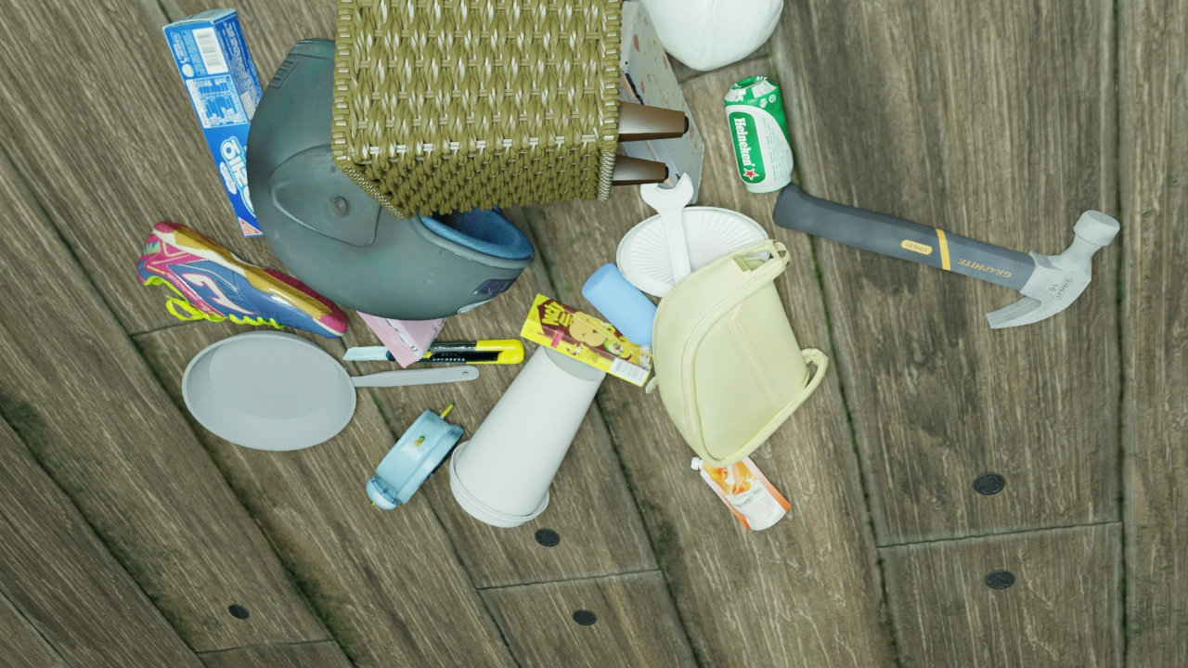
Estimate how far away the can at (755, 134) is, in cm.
80.8
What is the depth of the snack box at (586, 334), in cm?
95.9
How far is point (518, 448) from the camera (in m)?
0.945
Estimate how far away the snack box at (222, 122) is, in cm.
88.6
